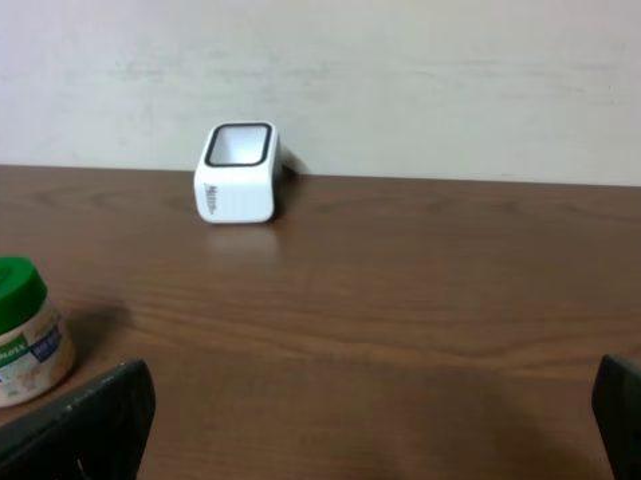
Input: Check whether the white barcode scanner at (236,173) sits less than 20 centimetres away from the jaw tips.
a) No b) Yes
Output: a)
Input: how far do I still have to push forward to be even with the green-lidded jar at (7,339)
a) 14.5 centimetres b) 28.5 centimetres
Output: a)
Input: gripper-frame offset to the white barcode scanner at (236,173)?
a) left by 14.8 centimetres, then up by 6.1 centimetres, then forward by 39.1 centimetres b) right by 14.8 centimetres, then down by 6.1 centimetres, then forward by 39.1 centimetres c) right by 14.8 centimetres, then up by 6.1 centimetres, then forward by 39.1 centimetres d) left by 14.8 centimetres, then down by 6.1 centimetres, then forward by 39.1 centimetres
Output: d)
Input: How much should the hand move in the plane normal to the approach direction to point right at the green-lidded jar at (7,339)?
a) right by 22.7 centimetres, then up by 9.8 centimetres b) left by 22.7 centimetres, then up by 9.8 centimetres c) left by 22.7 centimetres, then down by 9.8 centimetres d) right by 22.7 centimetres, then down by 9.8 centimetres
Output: c)
